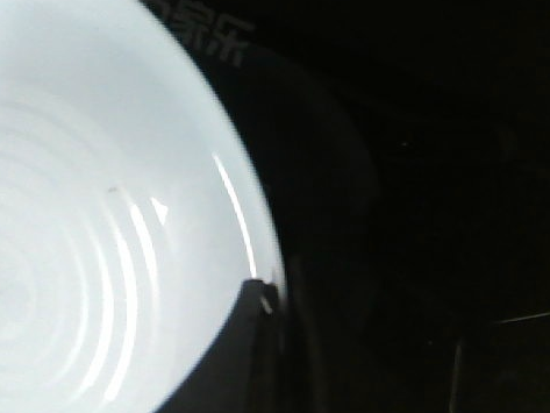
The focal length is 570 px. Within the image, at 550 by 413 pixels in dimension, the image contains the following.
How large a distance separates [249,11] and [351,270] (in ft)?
0.296

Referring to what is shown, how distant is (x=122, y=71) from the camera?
0.136 metres

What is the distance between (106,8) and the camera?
0.131m

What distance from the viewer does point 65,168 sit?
14.9cm

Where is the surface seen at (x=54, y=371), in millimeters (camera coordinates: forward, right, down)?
(155, -58, 43)

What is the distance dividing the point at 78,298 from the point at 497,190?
121 mm

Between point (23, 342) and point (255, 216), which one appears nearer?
point (255, 216)

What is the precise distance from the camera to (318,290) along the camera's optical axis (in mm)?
107

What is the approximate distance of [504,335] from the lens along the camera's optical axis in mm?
172

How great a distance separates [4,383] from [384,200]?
0.121m

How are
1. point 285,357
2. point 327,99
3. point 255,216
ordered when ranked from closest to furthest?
point 285,357, point 255,216, point 327,99

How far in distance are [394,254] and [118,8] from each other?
111 millimetres

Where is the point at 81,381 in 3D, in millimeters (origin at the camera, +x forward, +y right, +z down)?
(154, -50, 45)

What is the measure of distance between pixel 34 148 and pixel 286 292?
85 mm

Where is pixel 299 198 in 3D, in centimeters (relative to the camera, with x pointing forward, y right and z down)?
(19.1, 0.8, -0.3)

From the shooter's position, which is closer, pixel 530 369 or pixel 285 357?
pixel 285 357

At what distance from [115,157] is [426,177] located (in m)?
0.092

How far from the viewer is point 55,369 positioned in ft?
0.509

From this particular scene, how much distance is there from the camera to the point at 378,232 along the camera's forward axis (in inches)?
7.30

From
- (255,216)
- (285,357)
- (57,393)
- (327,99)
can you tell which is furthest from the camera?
(327,99)

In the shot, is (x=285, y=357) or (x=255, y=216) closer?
(x=285, y=357)

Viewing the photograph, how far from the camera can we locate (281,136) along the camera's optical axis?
0.190 meters

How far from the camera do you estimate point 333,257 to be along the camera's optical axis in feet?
0.618
